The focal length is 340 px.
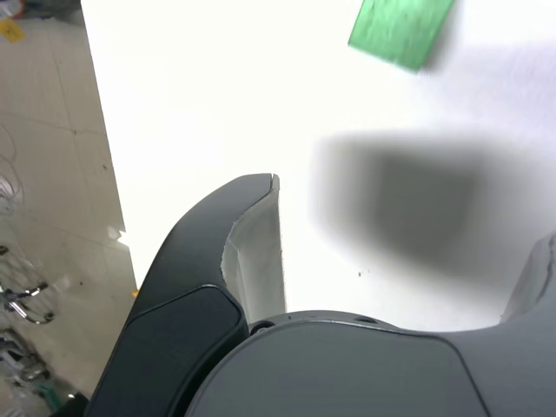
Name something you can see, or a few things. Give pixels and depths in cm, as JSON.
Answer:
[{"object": "white bench", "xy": [200, 95], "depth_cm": 27.4}, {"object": "pale tiled floor", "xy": [52, 174], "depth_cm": 160.3}, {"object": "green cube", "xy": [401, 30], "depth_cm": 16.6}]

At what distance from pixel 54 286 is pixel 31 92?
50.17 inches

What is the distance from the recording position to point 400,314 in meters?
0.296

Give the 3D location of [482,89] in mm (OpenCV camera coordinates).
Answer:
(122, -70, 198)

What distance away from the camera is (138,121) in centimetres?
31.2

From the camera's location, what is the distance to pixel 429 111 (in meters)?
0.214

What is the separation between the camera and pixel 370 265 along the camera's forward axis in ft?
0.932

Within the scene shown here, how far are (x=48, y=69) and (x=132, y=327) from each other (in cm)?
161.0

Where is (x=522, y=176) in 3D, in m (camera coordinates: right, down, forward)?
(0.154, -0.020, 0.210)

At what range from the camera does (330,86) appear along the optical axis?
0.758 ft

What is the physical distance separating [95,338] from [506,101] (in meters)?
2.598

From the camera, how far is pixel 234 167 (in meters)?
0.292

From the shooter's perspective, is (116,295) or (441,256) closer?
(441,256)

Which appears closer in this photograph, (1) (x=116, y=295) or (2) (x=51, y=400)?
(1) (x=116, y=295)

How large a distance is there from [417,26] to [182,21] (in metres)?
0.171

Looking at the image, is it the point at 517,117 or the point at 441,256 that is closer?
the point at 517,117

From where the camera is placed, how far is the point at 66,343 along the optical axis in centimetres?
246.4

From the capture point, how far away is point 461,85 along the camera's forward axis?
20.1 centimetres
